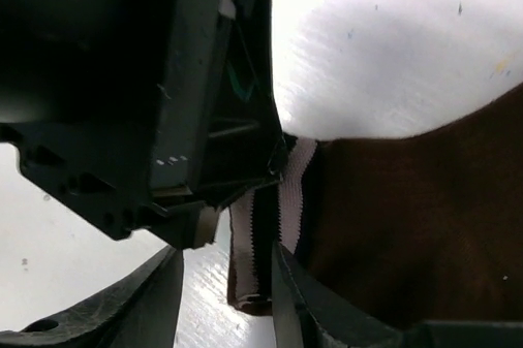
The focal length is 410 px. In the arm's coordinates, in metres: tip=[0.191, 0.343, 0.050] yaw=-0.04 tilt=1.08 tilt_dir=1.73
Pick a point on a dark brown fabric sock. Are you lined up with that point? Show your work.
Dark brown fabric sock: at (436, 224)
Spot straight below the gripper: (225, 254)
Error right in the picture ≈ 0.075 m
Error up in the picture ≈ 0.013 m
Picture right, in the arm's axes = (cos(yaw), sin(yaw)) = (cos(-0.04), sin(-0.04)) = (0.999, -0.040)
Picture up, in the arm's axes = (-sin(yaw), cos(yaw)) = (0.040, 0.999)
Move = error right · picture right + error up · picture up = 0.075 · (0.999, -0.040) + 0.013 · (0.040, 0.999) = (0.075, 0.010) m
Goal = tip + move = (0.191, 0.343) + (0.075, 0.010) = (0.266, 0.353) m
Distance to move = √(0.075² + 0.010²) = 0.076 m
Lined up (within 0.02 m)? 0.076 ≥ 0.02, so no
